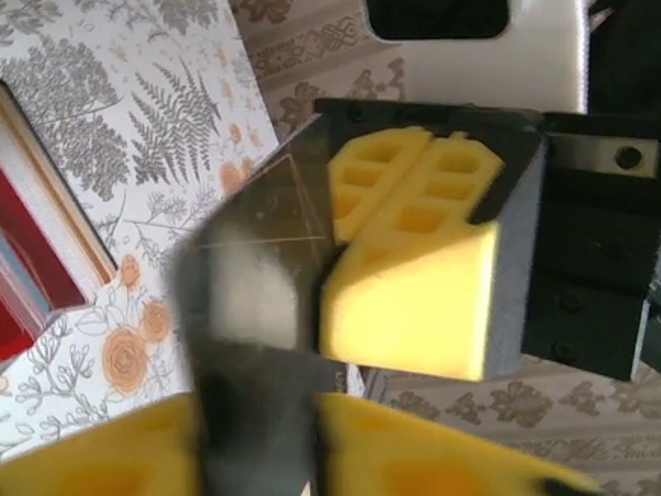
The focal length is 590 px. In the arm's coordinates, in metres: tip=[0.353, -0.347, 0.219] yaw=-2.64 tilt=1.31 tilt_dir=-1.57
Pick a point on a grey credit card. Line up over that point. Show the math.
Grey credit card: pixel (256, 295)
Spot straight below the gripper: (264, 419)
Error right in the picture ≈ -0.014 m
Error up in the picture ≈ 0.014 m
Picture right, in the arm's axes = (cos(yaw), sin(yaw)) = (cos(-2.64), sin(-2.64)) = (-0.877, -0.481)
Picture up, in the arm's axes = (-sin(yaw), cos(yaw)) = (0.481, -0.877)
Move = error right · picture right + error up · picture up = -0.014 · (-0.877, -0.481) + 0.014 · (0.481, -0.877) = (0.019, -0.006) m
New position = tip + move = (0.353, -0.347) + (0.019, -0.006) = (0.372, -0.353) m
Length of the move = √(0.019² + (-0.006)²) = 0.01992 m
Already lined up (within 0.02 m)? 0.01992 < 0.02, so yes
